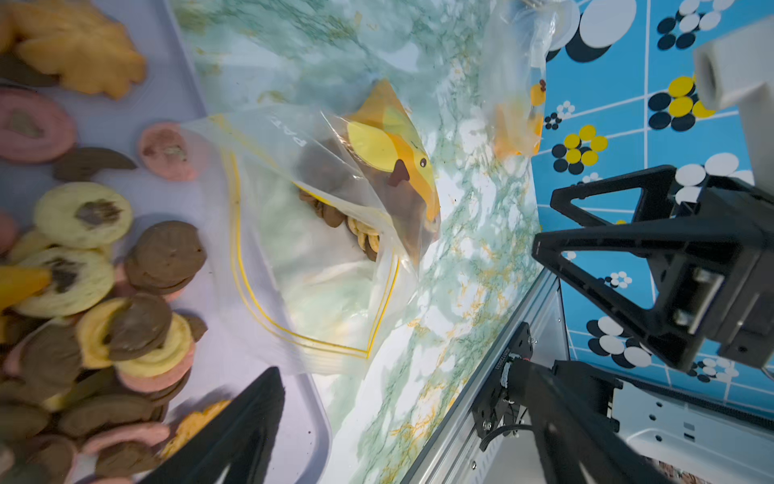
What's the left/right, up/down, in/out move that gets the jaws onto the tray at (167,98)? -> left by 13.3 centimeters, up by 8.0 centimeters and forward by 10.7 centimeters
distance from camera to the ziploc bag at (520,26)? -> approximately 37.4 centimeters
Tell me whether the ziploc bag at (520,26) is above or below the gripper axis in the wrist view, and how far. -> up by 15.2 centimeters
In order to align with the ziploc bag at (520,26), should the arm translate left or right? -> right
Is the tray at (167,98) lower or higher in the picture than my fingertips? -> higher
